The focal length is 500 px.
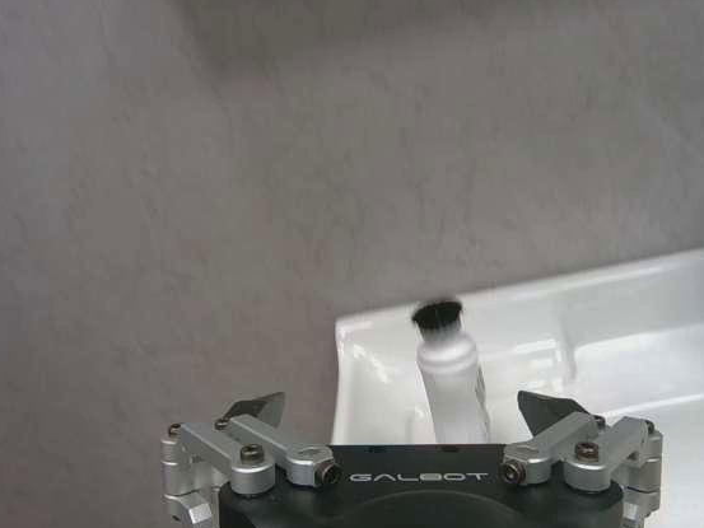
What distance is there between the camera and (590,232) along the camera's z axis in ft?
1.52

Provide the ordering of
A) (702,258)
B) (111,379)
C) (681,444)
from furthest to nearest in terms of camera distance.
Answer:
(111,379) → (702,258) → (681,444)

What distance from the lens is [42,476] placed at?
60.8 cm

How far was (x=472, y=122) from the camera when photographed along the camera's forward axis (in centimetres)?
43.4

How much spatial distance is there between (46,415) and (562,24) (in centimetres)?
65.6

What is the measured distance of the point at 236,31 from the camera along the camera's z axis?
16.50 inches

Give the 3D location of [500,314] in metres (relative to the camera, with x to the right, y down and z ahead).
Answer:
(0.141, 0.048, 0.467)

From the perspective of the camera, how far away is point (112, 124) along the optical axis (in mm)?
453

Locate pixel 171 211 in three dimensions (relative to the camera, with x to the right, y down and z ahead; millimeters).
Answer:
(-169, -49, 480)

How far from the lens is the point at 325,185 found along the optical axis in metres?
0.46

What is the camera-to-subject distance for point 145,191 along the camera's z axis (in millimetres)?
474

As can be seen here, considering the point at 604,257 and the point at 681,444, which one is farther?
the point at 604,257

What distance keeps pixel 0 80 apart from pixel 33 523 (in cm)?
53.5

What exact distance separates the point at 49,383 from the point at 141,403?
3.99 inches

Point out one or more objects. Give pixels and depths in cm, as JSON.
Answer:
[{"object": "black cap", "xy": [438, 316], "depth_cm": 30.7}]

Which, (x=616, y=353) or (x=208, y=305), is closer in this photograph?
(x=616, y=353)

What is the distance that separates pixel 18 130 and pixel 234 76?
202 millimetres

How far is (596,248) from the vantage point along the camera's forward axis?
470 millimetres
